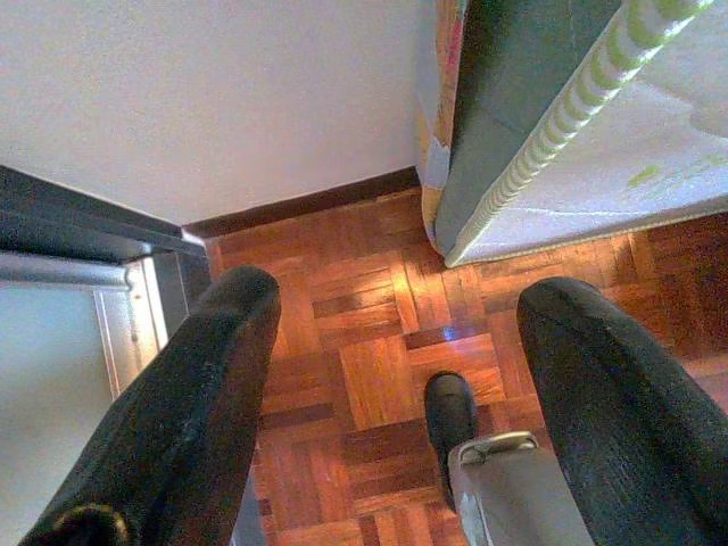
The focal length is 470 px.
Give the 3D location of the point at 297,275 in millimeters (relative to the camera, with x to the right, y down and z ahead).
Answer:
(-107, 3, 725)

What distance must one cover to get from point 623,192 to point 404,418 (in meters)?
0.46

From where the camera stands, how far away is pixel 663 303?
657 millimetres

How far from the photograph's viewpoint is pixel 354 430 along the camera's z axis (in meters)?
0.70

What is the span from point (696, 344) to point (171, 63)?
2.385ft

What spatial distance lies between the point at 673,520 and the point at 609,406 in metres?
0.02

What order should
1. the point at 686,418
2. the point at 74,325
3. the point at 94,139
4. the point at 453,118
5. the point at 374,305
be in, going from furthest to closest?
the point at 374,305, the point at 74,325, the point at 94,139, the point at 453,118, the point at 686,418

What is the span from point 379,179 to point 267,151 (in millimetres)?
198

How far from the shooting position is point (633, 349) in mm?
70

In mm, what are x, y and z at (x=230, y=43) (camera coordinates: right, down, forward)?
(-85, -143, 288)

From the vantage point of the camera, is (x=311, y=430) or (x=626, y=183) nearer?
(x=626, y=183)

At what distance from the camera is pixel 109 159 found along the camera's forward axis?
1.367 ft

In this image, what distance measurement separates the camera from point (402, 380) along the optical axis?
2.268 feet

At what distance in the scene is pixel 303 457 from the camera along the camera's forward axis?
2.332ft

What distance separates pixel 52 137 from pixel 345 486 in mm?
584

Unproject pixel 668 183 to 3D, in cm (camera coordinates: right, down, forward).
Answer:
(22.0, -6.6, 33.7)

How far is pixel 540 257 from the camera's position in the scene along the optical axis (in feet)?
2.20

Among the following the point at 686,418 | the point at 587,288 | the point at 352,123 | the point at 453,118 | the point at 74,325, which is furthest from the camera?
the point at 74,325

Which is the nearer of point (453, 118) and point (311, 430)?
point (453, 118)

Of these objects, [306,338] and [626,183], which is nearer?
[626,183]

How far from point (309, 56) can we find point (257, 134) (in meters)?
0.12

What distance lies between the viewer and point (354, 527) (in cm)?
69.6

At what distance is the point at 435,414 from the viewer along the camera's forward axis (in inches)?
25.88
